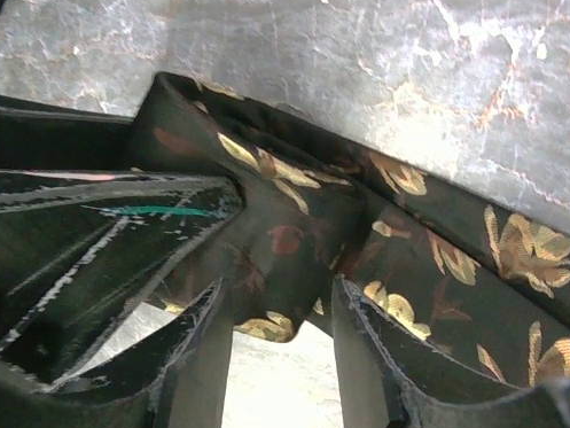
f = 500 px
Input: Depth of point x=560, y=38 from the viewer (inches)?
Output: 5.8
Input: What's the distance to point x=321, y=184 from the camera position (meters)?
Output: 0.157
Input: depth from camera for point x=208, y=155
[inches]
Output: 5.9
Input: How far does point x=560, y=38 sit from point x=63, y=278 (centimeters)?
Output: 15.9
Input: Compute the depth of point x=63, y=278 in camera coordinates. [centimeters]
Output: 13.6
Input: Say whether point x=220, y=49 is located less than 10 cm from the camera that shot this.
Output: No
